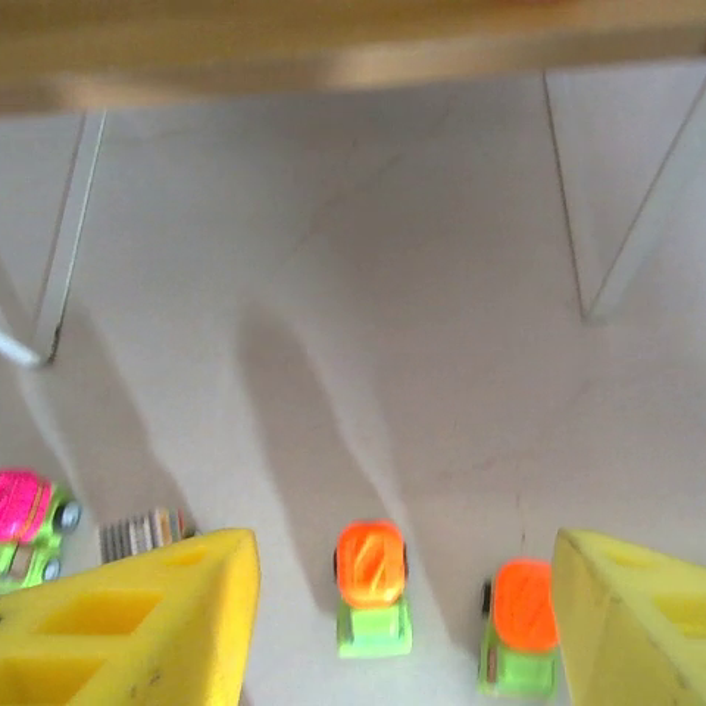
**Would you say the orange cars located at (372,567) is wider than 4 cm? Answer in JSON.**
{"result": false}

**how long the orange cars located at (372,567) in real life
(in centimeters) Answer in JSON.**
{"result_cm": 5.4}

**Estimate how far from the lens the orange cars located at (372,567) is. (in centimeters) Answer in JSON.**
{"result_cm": 21.2}

